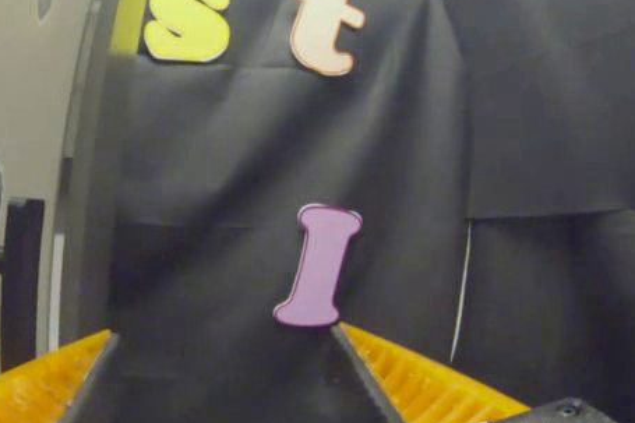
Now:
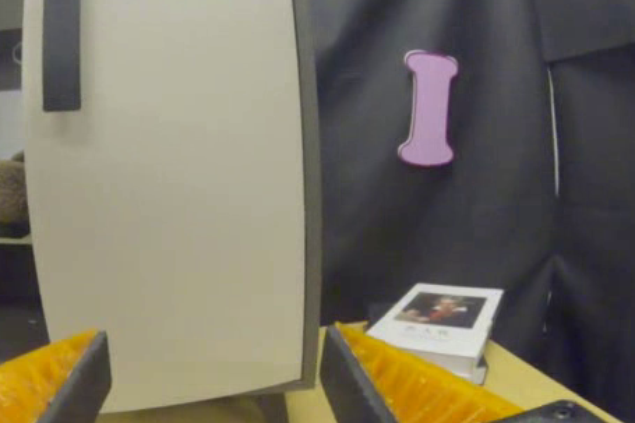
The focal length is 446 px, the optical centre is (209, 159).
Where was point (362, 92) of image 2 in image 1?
[245, 243]
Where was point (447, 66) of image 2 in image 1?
[348, 222]
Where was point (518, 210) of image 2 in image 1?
hidden
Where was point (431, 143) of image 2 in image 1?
[314, 304]
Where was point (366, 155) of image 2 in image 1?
[236, 311]
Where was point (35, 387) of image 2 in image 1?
on the gripper
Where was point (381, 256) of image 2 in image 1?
[234, 413]
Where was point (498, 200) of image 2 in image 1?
hidden
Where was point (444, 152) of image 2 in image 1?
[327, 315]
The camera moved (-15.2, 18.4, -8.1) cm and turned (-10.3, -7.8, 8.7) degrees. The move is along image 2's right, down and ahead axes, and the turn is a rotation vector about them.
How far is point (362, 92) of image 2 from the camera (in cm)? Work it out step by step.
Same point in image 1: (245, 243)
Lens distortion: too large to triangulate
Depth by eye ≈ 96.1 cm
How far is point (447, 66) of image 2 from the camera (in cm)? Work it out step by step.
Same point in image 1: (348, 222)
Lens distortion: too large to triangulate
Depth by eye ≈ 93.2 cm
